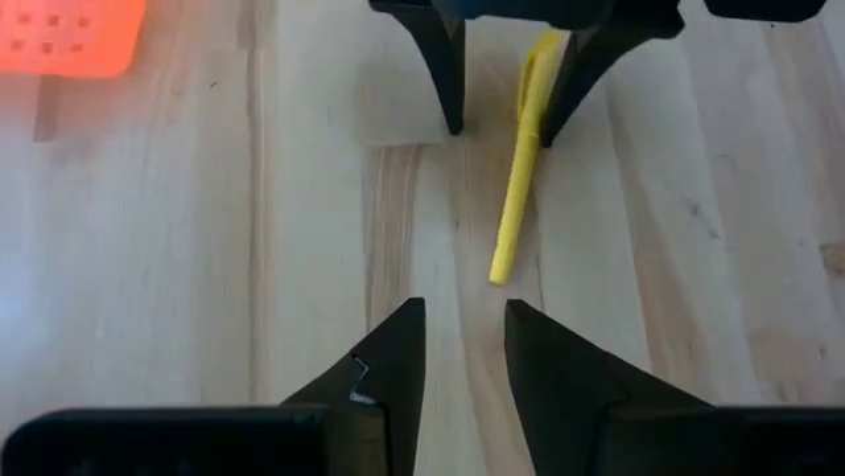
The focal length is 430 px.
Input: With 350 millimeters more along my pointing direction, would I still be short of the orange lid at pixel <66, 37>? Return JSON.
Output: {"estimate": false}
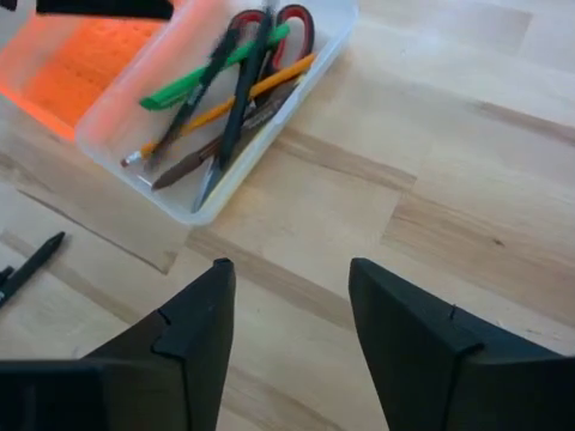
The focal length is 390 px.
Input: With 100 millimeters more along my pointing direction, would I still be short of the green pen at pixel <176, 90>? Return JSON.
Output: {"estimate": true}
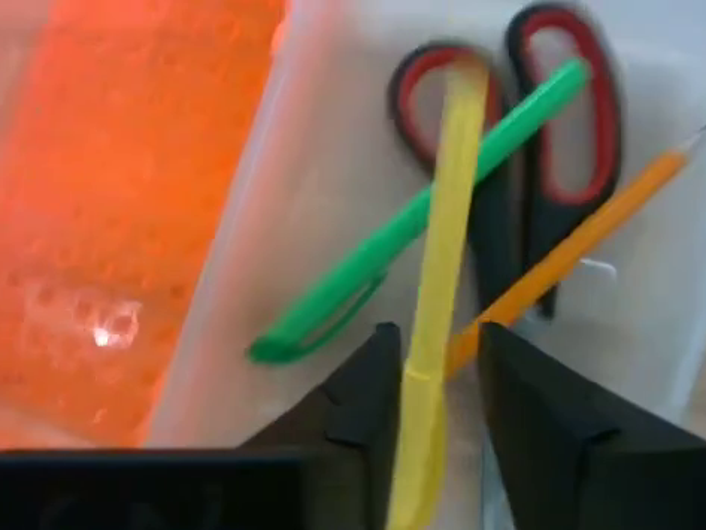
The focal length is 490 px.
Input: With 60 millimeters more along my pointing direction, would I still be short of the orange pencil at pixel <630, 199>? Return JSON.
Output: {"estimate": false}
